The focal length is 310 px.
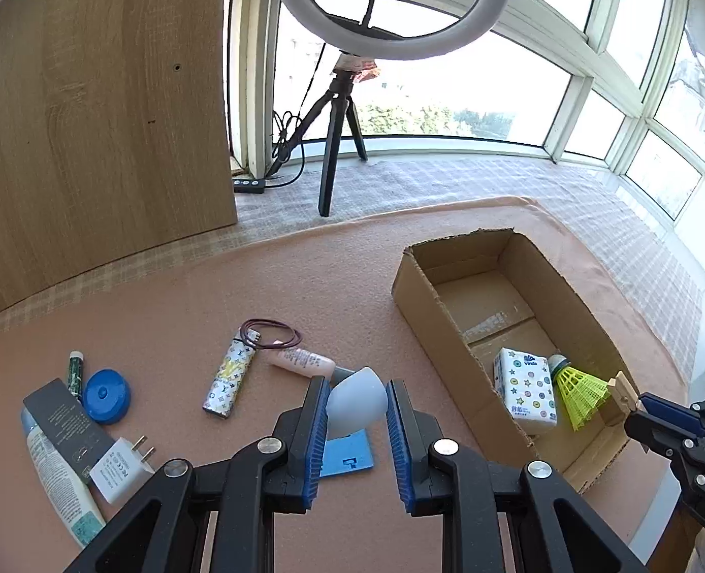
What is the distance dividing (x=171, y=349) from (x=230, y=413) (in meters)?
0.087

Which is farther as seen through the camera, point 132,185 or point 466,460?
point 132,185

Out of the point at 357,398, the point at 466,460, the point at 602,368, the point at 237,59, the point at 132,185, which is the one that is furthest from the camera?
the point at 237,59

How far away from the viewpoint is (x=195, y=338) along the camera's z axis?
0.261m

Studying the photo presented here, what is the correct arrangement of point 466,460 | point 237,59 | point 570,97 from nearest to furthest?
point 466,460 < point 237,59 < point 570,97

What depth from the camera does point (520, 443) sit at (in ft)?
0.565

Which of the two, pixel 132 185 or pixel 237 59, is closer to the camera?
pixel 132 185

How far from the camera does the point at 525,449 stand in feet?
0.549

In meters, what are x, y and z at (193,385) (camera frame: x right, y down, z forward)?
(-0.135, 0.082, 0.231)

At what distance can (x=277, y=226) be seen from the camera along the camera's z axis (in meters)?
0.380

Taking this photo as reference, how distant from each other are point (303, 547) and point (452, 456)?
0.588 ft

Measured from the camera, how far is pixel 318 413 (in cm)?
8.9

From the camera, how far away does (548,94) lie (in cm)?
64.9

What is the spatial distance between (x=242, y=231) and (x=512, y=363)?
0.334 m

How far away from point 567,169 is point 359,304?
941 millimetres

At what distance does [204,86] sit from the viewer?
255mm

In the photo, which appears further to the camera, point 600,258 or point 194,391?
point 600,258

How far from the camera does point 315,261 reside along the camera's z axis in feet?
1.124

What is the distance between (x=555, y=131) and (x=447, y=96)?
47.5 cm

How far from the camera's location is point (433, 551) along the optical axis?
0.164m

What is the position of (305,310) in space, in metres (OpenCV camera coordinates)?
(-0.045, 0.023, 0.298)

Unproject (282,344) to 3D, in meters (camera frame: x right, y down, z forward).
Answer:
(-0.057, 0.046, 0.244)

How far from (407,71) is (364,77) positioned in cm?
20.2
